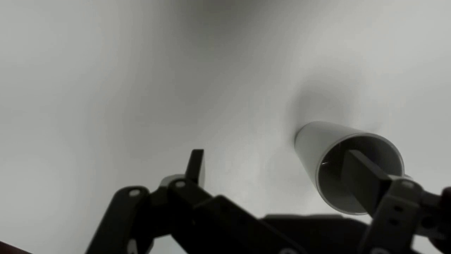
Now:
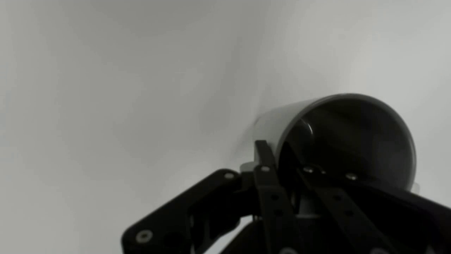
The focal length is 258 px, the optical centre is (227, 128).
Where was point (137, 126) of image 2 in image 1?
[308, 96]
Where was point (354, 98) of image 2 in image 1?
moved
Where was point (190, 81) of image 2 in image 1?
[354, 54]
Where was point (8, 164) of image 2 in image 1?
[203, 136]
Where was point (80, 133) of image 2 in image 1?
[261, 106]
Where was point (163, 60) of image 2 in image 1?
[332, 39]
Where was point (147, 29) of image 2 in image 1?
[319, 13]
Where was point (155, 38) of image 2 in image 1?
[325, 20]
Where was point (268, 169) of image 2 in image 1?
on the gripper
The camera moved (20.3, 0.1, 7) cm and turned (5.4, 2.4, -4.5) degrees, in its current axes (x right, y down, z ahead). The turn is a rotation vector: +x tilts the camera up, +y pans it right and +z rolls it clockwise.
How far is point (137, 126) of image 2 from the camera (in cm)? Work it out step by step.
Same point in image 1: (308, 96)
Lens distortion: small
Corrected for the turn = (308, 96) rotated by (-5.4, -2.4, 4.5) degrees = (297, 127)
Shift in x = 297 - 137 = 160 px
Pixels from centre = 297 - 227 = 70 px
Depth = (focal length * move right - pixels from centre * move ahead) / shift = (258 * 20.3 - 70 * 7) / 160 = (5237.4 - 490) / 160 = 4747.4 / 160 = 29.7 cm
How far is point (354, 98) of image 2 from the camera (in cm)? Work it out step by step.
Same point in image 1: it moved, so can't triangulate
Depth: about 15.4 cm
